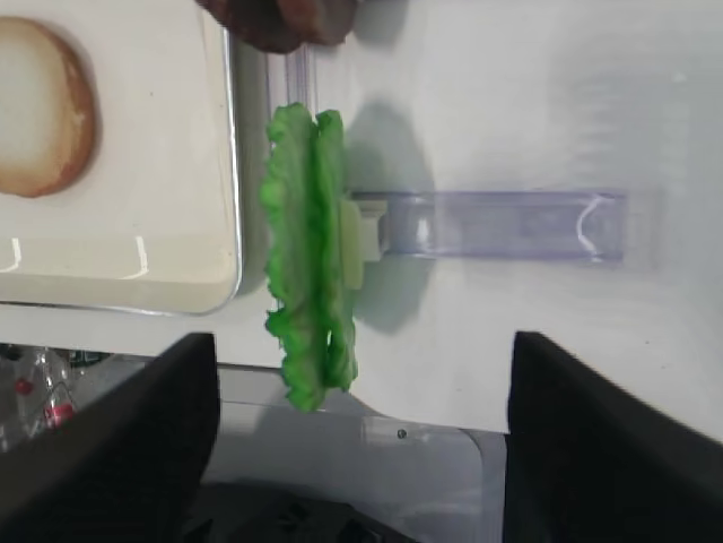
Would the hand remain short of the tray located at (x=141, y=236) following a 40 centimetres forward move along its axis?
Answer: nope
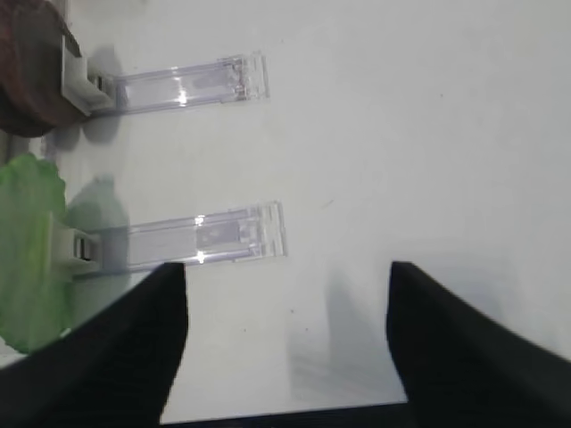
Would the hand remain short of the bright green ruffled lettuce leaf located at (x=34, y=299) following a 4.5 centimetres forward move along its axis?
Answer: yep
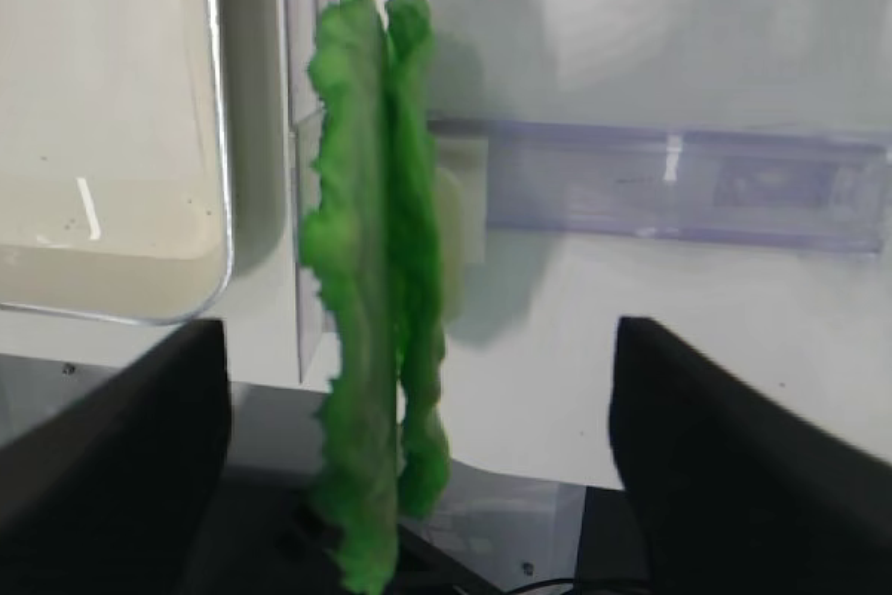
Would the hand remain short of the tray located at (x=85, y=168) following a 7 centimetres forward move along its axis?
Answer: yep
